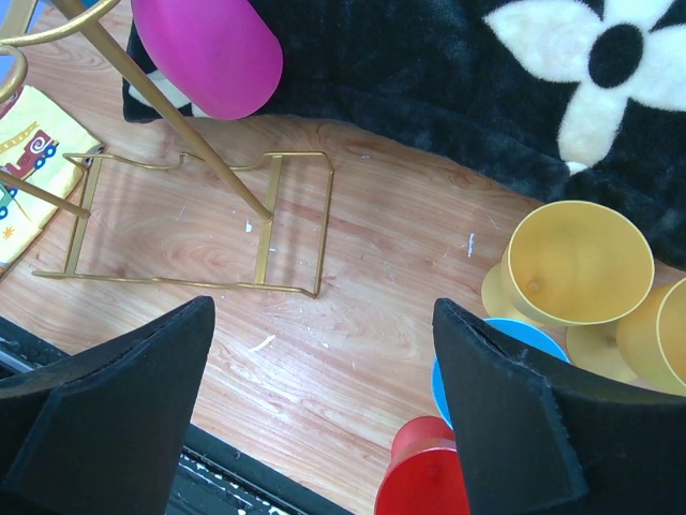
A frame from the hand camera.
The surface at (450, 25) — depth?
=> 292 mm
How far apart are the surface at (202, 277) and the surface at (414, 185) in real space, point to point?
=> 269 mm
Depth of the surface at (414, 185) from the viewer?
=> 469 mm
